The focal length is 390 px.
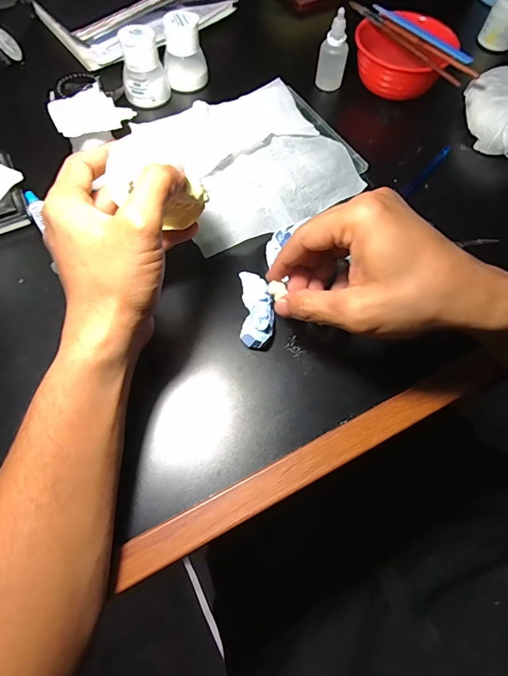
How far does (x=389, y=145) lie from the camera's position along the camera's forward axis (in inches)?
16.93

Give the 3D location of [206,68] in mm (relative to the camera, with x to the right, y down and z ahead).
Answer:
(-56, -313, 452)

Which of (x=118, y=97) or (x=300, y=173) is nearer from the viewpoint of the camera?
(x=300, y=173)

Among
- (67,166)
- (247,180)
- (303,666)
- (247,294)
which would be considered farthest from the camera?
(303,666)

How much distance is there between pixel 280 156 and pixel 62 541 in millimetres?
365

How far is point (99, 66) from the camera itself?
0.46 metres

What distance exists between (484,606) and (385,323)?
23.4 centimetres

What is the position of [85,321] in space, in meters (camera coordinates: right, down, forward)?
(-0.095, -0.010, 0.220)

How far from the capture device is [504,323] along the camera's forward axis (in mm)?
223

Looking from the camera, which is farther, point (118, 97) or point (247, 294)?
point (118, 97)

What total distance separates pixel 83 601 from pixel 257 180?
35.0 centimetres

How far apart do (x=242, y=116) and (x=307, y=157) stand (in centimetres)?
8.4

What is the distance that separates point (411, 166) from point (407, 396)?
0.26 metres

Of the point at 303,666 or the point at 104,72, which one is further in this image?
the point at 104,72

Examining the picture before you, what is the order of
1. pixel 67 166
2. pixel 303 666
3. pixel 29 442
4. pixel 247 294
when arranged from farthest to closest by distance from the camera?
pixel 303 666, pixel 247 294, pixel 67 166, pixel 29 442

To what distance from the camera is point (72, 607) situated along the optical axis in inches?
7.85

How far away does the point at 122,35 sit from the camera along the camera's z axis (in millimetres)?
392

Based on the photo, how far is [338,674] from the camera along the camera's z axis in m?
0.40

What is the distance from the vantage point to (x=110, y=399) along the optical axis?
225 millimetres

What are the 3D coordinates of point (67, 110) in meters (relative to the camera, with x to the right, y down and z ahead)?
(-0.160, -0.195, 0.334)

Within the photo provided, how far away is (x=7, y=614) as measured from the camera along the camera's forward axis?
0.18 metres

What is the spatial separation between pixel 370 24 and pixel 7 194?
424 millimetres

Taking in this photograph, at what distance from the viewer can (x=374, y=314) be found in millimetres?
231
